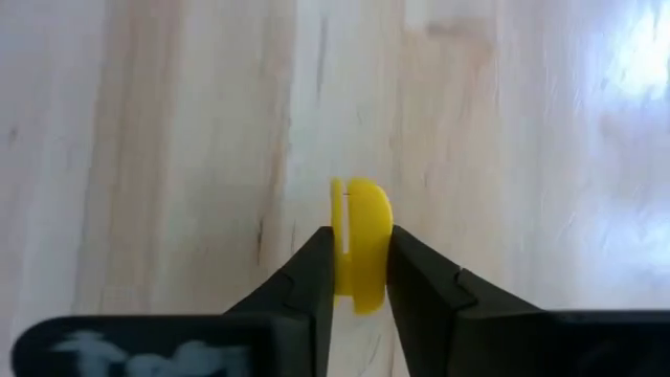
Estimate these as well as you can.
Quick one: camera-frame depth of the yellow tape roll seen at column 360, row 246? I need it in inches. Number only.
3.9
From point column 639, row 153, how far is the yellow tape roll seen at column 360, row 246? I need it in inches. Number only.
5.7
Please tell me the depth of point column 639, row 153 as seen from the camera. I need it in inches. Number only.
6.0
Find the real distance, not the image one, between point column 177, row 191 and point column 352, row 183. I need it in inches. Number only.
2.7
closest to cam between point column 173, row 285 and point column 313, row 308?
point column 313, row 308
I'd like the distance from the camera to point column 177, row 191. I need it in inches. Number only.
5.0
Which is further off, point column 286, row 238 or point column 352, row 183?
point column 286, row 238
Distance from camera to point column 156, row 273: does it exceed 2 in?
Yes
